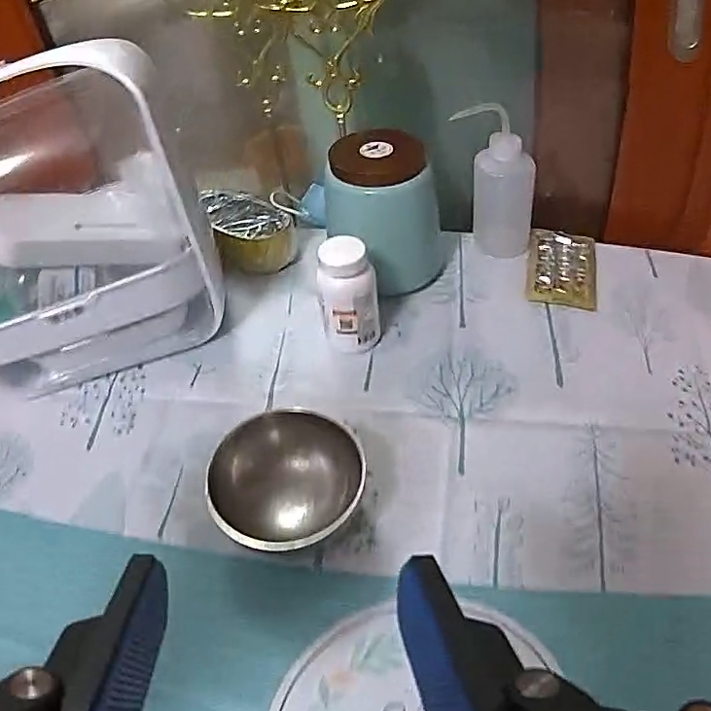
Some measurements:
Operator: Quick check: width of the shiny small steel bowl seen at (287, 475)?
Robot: 10.9 centimeters
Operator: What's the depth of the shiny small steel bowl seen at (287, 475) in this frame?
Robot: 42.6 centimeters
